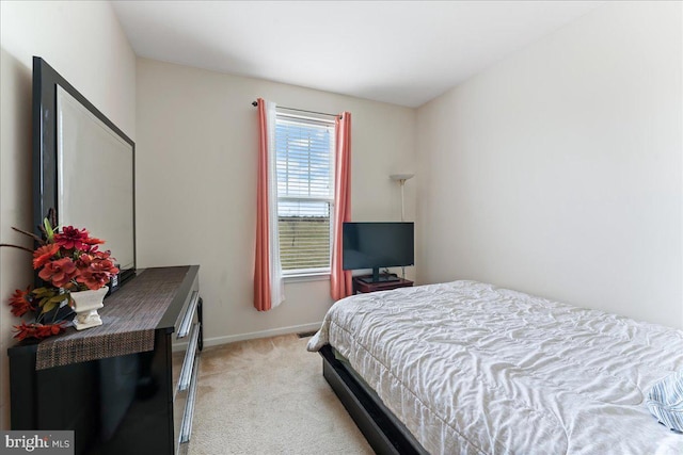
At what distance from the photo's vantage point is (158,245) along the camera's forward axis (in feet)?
8.30

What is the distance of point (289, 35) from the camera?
2.21m

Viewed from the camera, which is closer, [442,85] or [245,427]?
[245,427]

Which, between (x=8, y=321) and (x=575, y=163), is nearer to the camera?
(x=8, y=321)

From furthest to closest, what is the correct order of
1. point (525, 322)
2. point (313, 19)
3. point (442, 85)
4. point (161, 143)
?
1. point (442, 85)
2. point (161, 143)
3. point (313, 19)
4. point (525, 322)

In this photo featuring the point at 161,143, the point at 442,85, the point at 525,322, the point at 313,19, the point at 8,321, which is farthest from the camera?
the point at 442,85

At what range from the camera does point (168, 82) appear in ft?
8.41

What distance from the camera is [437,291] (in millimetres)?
2301

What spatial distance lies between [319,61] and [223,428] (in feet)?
9.46

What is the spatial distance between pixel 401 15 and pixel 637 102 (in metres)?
1.62

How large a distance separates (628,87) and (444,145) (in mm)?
1584

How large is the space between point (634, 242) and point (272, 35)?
2.91 m

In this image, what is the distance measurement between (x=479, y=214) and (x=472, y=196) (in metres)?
0.21

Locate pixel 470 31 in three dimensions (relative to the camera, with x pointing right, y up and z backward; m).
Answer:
(1.00, 1.53, -2.18)

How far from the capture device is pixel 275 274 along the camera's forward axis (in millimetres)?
2852

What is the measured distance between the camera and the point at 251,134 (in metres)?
2.83

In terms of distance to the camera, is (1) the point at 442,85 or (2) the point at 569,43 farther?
(1) the point at 442,85

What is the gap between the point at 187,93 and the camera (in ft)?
8.61

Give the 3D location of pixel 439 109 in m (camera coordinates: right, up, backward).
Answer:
(1.15, 1.40, -3.30)

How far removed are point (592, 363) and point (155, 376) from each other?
1720 millimetres

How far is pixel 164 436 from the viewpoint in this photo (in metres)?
1.05

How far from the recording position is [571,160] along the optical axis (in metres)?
2.07

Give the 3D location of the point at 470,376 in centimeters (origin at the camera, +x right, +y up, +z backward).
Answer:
(47, -55, -103)
